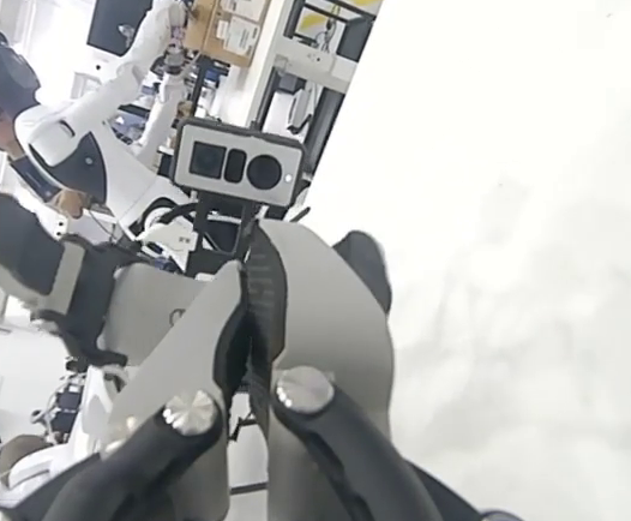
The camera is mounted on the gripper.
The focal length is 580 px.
- straight-line distance the surface at column 252, row 6 to the surface at column 614, row 511: 1700 mm
- depth reading for the surface at column 458, row 148: 375 mm
- additional distance the surface at column 252, row 6 beyond the surface at column 614, row 511: 1433 mm
